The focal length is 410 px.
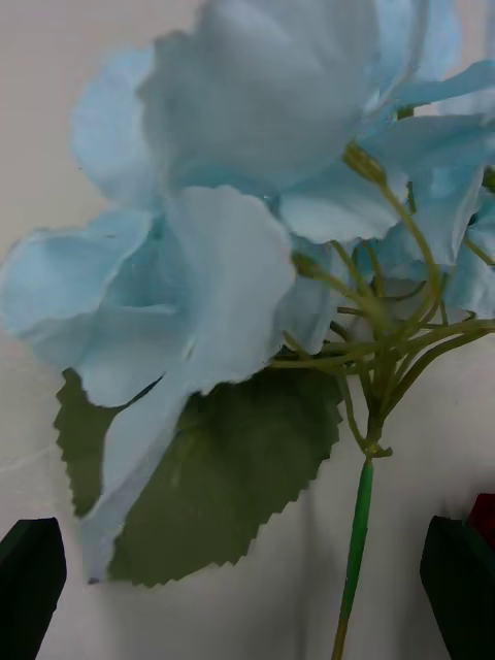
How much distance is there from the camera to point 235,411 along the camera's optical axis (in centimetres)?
13.0

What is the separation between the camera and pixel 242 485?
127 mm

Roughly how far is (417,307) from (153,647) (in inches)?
5.57

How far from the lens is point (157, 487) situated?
12.2cm

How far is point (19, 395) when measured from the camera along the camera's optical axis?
12.9 cm

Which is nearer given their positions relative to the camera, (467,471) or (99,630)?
(99,630)

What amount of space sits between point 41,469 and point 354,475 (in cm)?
10.2

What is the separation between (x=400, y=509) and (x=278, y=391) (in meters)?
0.06

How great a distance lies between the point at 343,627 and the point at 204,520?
0.05 metres

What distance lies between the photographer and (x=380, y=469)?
0.457ft

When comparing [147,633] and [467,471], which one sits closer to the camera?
[147,633]

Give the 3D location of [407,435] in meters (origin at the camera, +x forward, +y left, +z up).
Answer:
(0.142, -0.057, -0.037)

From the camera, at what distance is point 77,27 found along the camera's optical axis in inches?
5.90

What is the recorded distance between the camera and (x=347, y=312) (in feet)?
0.46

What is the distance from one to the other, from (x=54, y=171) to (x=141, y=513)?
0.12 m

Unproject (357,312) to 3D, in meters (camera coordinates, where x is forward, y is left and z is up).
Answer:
(0.142, -0.039, 0.006)

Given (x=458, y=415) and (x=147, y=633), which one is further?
(x=458, y=415)

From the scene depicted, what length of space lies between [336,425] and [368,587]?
54 millimetres

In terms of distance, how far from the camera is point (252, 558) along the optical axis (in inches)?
5.12

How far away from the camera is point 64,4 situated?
0.493ft

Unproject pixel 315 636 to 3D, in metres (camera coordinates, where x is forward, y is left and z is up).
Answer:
(0.129, -0.022, -0.099)
